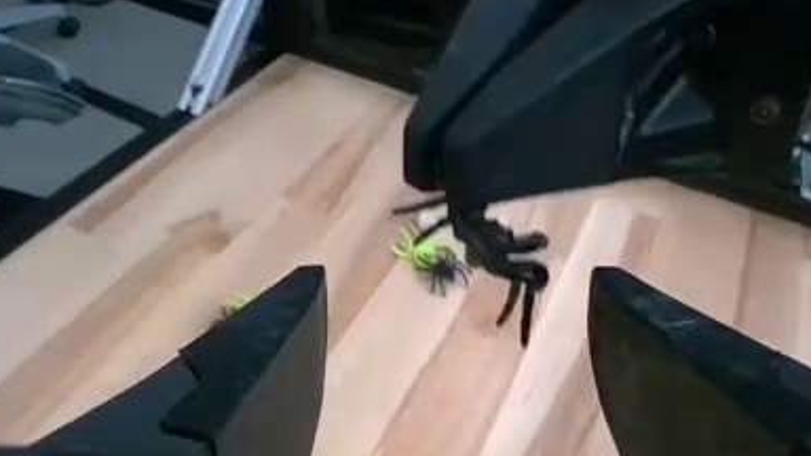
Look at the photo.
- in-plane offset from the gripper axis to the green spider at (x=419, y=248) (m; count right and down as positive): -0.004, 0.120
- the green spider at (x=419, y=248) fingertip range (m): 0.297
